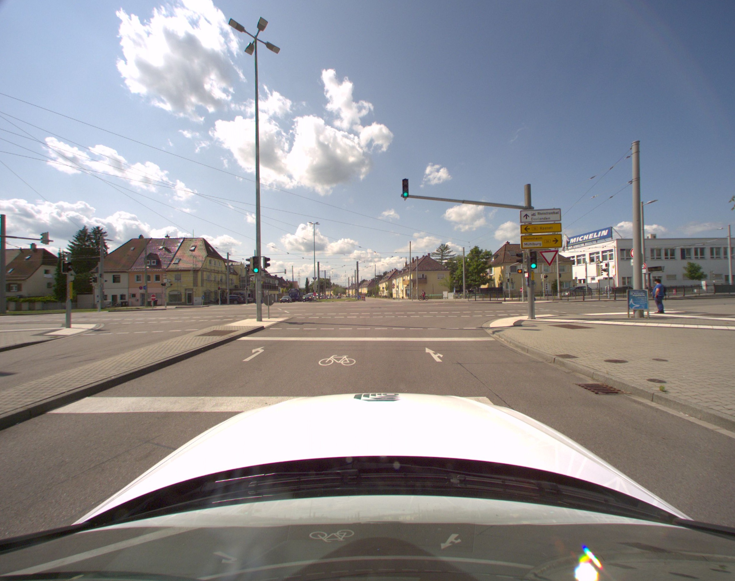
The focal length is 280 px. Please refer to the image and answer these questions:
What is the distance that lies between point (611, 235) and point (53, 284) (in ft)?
344

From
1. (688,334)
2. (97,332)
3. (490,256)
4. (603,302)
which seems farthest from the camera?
(490,256)

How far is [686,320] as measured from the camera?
1047cm

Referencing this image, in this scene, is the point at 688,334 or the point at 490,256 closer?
the point at 688,334

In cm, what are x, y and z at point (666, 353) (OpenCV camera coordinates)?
(604, 131, 566)

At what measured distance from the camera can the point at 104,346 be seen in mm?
8150

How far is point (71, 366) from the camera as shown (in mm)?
5866

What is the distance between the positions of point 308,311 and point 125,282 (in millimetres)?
48474

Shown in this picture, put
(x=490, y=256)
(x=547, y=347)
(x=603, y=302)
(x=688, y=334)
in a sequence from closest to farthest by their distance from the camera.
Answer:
(x=547, y=347) → (x=688, y=334) → (x=603, y=302) → (x=490, y=256)

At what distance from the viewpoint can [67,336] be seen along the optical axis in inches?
425

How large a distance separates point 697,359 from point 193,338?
464 inches

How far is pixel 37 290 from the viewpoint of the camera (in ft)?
160

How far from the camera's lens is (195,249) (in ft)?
169

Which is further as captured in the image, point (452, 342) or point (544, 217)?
point (544, 217)

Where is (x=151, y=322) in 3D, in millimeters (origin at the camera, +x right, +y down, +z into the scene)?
(-12271, 1847, 15259)

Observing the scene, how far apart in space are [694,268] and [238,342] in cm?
7106

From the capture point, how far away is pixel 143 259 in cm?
4881

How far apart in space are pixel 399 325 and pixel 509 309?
32.2ft

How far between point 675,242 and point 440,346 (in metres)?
70.5

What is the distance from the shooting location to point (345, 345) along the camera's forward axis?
25.2 ft

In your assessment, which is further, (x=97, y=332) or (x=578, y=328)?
(x=97, y=332)

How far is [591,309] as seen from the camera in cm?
1726

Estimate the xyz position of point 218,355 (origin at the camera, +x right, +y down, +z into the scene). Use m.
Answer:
(-3.63, 1.56, 6.50)
